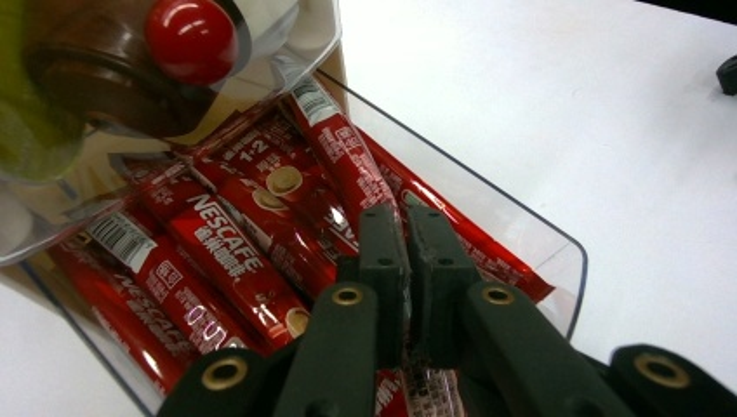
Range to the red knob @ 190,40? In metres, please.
approximately 0.073 m

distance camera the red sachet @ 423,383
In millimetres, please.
approximately 82 mm

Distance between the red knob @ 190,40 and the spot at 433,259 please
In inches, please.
approximately 2.6 in

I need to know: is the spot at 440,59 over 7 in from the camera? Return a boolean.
true

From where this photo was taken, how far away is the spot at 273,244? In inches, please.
approximately 5.2 in

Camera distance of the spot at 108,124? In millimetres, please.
approximately 89 mm

